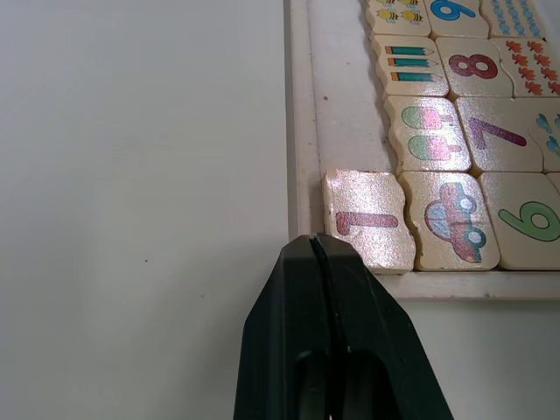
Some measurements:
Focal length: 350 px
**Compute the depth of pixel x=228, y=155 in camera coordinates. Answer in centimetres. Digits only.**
12.8

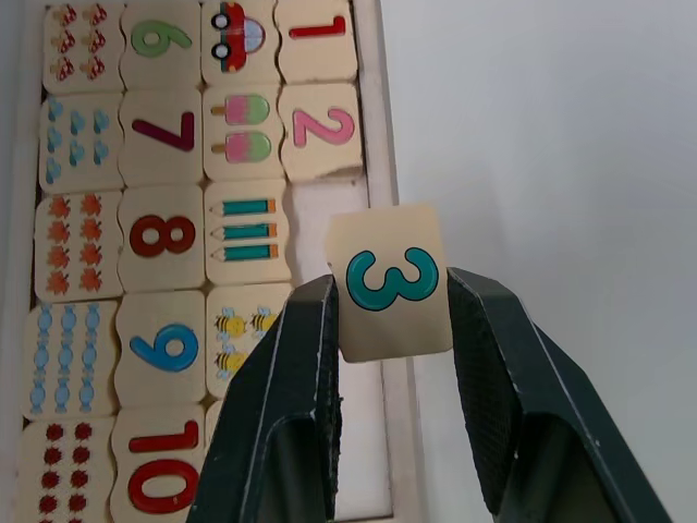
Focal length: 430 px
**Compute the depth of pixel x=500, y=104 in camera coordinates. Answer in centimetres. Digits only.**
15.8

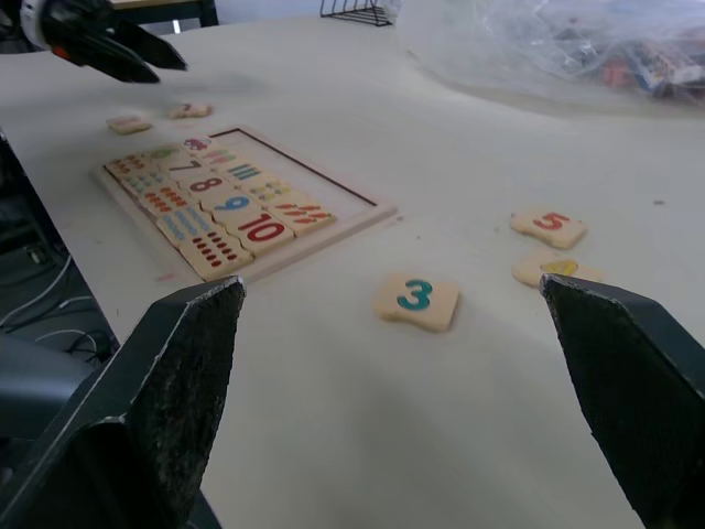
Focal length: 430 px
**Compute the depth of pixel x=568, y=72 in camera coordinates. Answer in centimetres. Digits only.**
41.1

